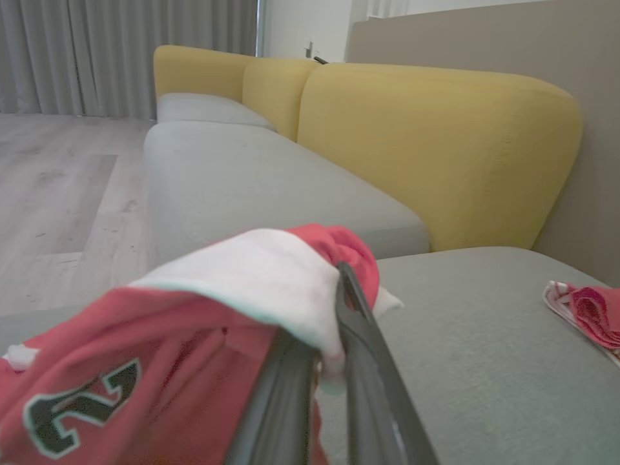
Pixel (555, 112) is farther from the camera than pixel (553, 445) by 0.427 m.
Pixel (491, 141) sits 0.658 m from the camera.
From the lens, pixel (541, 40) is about 0.823 m away.
